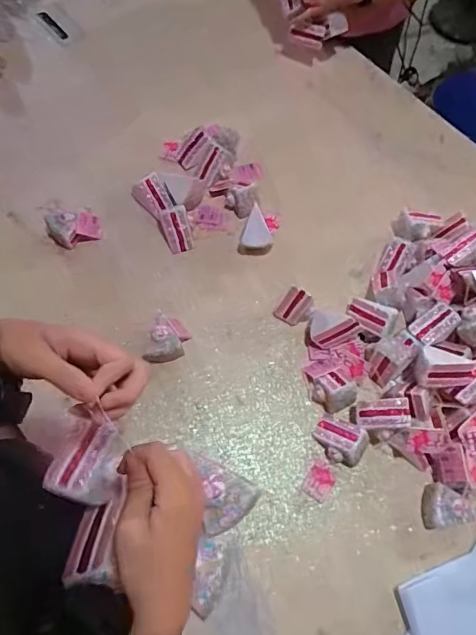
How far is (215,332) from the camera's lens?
850 mm

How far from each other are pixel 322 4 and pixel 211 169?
1.588 ft

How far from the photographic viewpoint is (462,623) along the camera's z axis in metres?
0.668

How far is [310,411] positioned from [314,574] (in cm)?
25.1

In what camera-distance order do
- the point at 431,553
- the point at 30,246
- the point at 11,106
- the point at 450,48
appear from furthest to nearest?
1. the point at 450,48
2. the point at 11,106
3. the point at 30,246
4. the point at 431,553

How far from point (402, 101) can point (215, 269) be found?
65.9cm

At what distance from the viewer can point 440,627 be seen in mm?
665

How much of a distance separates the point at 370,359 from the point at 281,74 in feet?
2.648

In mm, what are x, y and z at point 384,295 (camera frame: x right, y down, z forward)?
(272, -40, 823)

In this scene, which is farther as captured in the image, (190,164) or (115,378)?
(190,164)

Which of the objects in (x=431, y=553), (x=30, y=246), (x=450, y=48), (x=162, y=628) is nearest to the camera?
(x=162, y=628)

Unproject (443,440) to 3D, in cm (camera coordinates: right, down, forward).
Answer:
(33.0, 19.7, 71.7)

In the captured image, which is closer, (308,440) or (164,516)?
(164,516)

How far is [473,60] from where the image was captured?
2.072 m

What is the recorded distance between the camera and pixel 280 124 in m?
1.149

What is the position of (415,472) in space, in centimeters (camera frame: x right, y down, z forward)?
(30.1, 26.3, 76.1)

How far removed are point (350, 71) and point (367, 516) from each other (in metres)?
1.024

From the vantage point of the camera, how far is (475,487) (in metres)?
0.710

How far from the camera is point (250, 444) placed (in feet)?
2.526

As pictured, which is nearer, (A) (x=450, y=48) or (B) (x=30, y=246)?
(B) (x=30, y=246)

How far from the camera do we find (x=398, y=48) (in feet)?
3.874

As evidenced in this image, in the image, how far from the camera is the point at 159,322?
2.545 feet

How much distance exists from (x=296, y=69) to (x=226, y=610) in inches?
46.54
